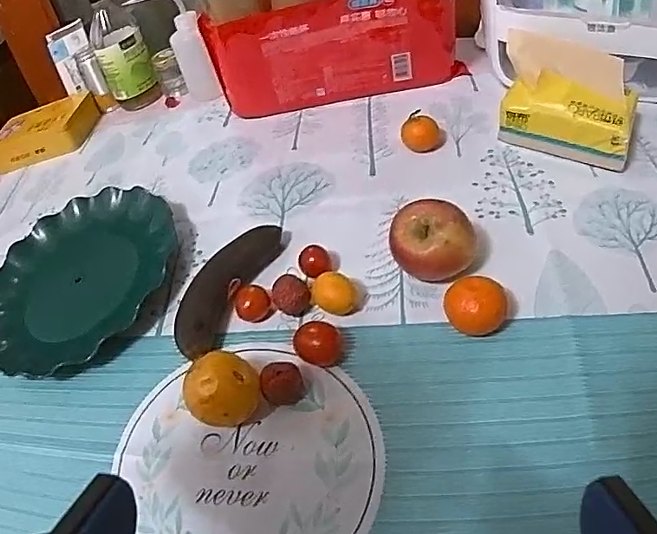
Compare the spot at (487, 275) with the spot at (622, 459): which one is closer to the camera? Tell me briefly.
The spot at (622, 459), by the look of it.
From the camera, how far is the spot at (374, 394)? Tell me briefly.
Approximately 14.3 inches.
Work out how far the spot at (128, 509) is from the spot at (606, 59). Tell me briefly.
Roughly 22.9 inches in a straight line.
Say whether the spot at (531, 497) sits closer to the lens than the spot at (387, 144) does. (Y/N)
Y.
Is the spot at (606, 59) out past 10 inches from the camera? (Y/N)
Y.
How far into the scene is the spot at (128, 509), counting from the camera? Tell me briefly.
Close to 4.1 inches.
